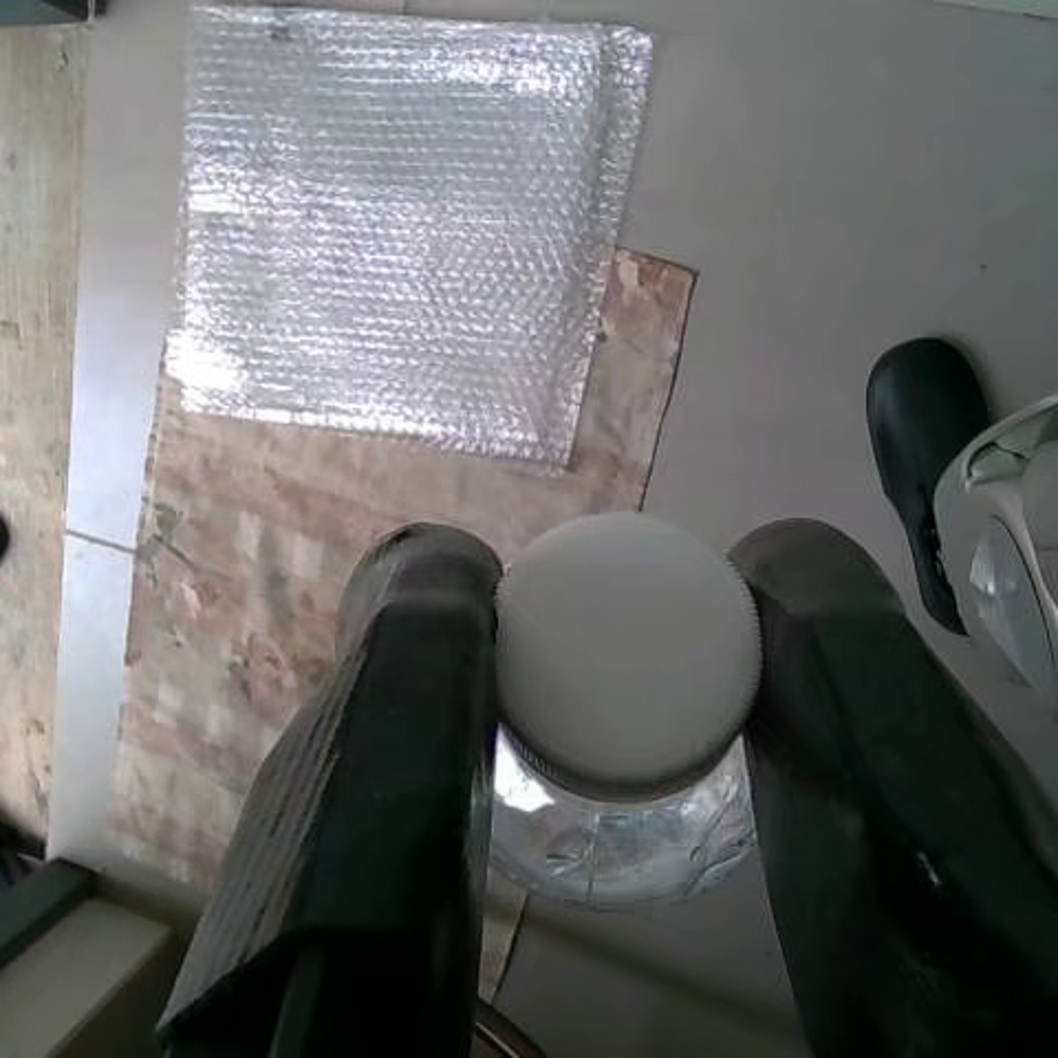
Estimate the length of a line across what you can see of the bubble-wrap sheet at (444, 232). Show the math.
Actual span ≈ 31.3 cm
Edge pixels: (186, 206), (611, 249)
Span in the image = √((611 − 186)² + (249 − 206)²) = 427 px
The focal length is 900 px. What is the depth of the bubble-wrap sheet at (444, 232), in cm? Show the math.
Depth = focal length × actual span ÷ span in the image = 900 × 31.3 ÷ 427 = 66.0 cm
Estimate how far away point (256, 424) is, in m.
0.688
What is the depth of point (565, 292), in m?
0.610
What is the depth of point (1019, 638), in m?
0.298
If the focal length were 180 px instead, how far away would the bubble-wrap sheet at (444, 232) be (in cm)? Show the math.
Depth = focal length × actual span ÷ span in the image = 180 × 31.3 ÷ 427 = 13.2 cm
